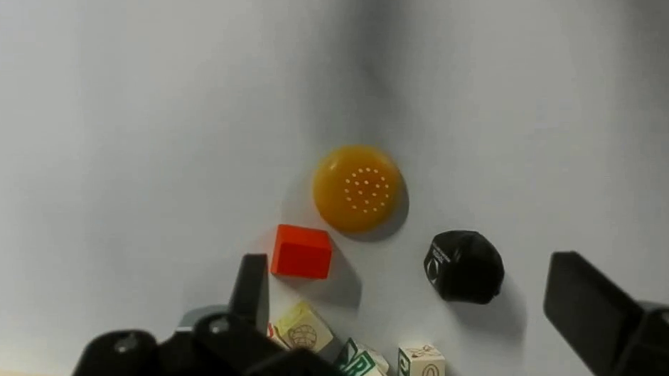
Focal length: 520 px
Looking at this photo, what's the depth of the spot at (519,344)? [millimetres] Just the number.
456
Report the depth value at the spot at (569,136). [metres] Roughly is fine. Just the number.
0.44
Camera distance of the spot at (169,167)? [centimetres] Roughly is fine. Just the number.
39
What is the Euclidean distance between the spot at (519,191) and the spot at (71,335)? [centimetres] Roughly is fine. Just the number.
37
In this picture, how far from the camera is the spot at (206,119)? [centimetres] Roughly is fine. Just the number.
39
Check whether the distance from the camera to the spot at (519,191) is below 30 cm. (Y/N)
N
